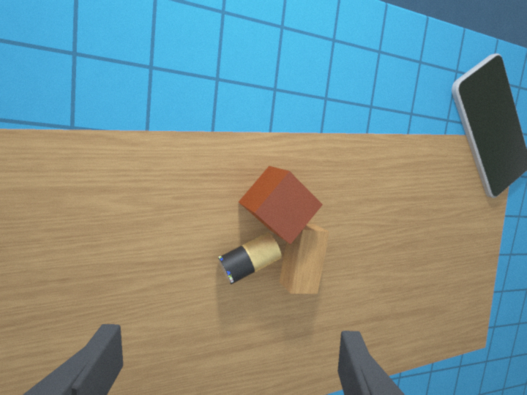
Projected onto the approach axis, the distance from the fingertips to the block located at (281, 202) comes to 15.6 cm.
The straight-line distance between the gripper tips and the battery located at (249, 257) is 16.7 cm.
In the camera picture, the vertical way to aim at the block located at (281, 202) is up.
Aiming the tool tip at the phone located at (491, 124) without moving forward requires 26.7 cm to the right and 7.2 cm up.
From the current fingertip position, point (418, 36) is reached by moving 16.5 cm to the right, 15.9 cm up and 26.3 cm forward.
In the gripper's forward direction, the gap from the tips to the phone located at (491, 124) measures 29.1 cm.
The approach depth from the fingertips to the block located at (304, 260) is about 18.0 cm.
